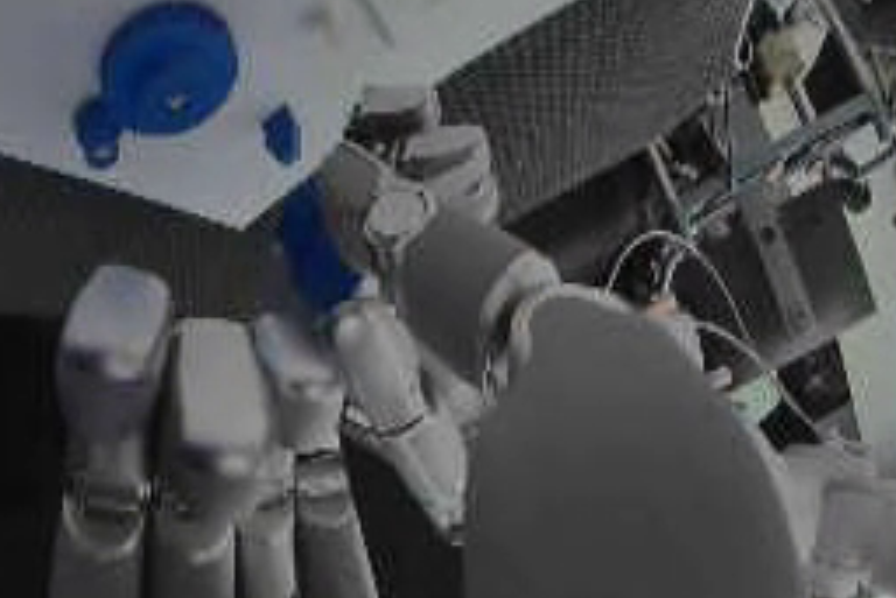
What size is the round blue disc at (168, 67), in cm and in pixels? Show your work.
Actual size ≈ 4.7 cm
Endpoints: (168, 1), (168, 134)
Apparent size = 134 - 1 = 133 px
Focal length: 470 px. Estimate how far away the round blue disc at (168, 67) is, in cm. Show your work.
Depth = focal length * actual size / apparent size = 470 * 4.7 / 133 = 16.6 cm
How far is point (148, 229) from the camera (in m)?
0.292
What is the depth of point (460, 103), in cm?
32.0
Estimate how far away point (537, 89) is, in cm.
33.8
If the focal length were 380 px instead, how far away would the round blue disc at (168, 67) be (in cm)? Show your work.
Depth = focal length * actual size / apparent size = 380 * 4.7 / 133 = 13.4 cm
